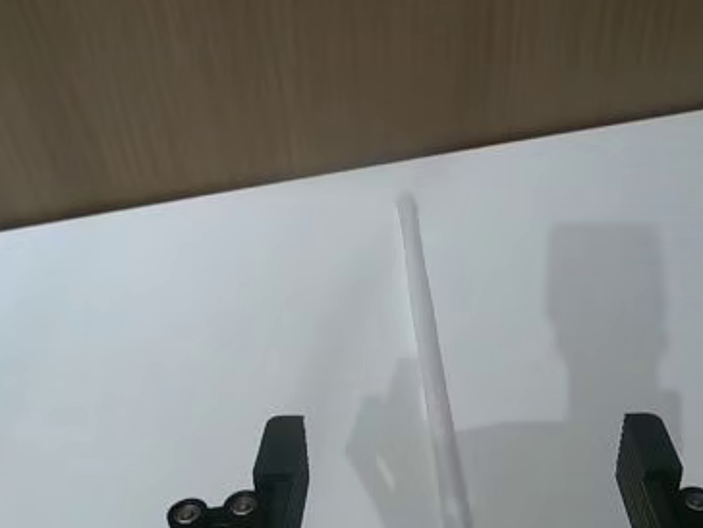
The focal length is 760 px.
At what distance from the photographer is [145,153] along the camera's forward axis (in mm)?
382

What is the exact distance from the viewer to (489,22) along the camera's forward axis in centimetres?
38.2

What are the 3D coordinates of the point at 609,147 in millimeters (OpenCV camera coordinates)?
(144, -65, 415)

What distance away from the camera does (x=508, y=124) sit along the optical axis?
1.388 ft

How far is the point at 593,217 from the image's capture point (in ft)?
1.202

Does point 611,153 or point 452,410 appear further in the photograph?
point 611,153

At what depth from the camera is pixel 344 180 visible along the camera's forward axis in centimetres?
40.4

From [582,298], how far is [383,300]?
3.40 inches

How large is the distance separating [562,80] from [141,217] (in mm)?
234

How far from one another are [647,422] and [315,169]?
0.894ft

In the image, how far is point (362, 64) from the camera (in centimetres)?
38.0

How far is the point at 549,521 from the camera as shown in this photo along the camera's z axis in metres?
0.240

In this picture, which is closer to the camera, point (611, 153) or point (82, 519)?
point (82, 519)

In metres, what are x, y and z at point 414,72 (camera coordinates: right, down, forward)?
(0.033, -0.098, 0.390)

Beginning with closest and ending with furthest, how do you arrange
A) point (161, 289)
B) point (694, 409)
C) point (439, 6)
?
point (694, 409) → point (161, 289) → point (439, 6)

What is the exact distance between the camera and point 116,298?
342 mm

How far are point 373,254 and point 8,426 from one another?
0.163m

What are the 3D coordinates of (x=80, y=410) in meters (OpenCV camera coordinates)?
(-0.100, 0.055, 0.294)

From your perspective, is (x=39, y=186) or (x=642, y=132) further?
(x=642, y=132)

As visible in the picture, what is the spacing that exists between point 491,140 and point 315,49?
11.6cm

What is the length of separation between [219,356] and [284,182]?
0.411ft

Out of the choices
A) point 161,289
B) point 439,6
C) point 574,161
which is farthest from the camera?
point 574,161

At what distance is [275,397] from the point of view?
11.47 inches
